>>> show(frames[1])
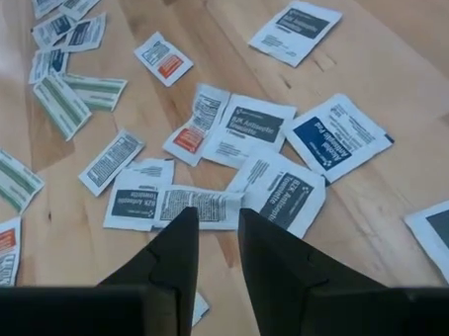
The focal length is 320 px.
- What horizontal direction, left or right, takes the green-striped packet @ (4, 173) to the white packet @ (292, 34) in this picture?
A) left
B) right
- B
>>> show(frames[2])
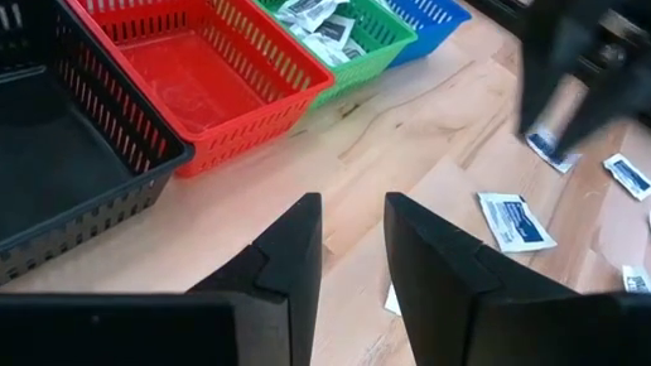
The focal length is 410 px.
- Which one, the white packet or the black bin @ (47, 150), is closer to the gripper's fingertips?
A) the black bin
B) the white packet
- A
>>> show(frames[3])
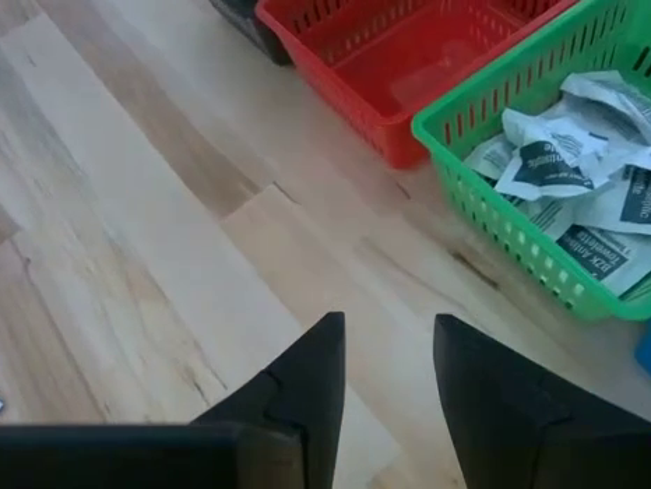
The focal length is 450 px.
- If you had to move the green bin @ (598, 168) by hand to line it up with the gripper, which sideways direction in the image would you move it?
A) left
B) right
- A
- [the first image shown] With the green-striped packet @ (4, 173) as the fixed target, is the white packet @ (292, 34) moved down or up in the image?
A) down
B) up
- A
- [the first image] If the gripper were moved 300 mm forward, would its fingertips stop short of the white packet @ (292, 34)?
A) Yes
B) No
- B
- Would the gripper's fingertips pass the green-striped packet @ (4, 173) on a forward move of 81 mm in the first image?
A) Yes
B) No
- B
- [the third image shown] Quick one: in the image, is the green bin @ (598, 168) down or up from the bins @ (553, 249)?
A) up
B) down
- A
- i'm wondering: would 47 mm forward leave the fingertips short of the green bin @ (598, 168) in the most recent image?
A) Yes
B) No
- A
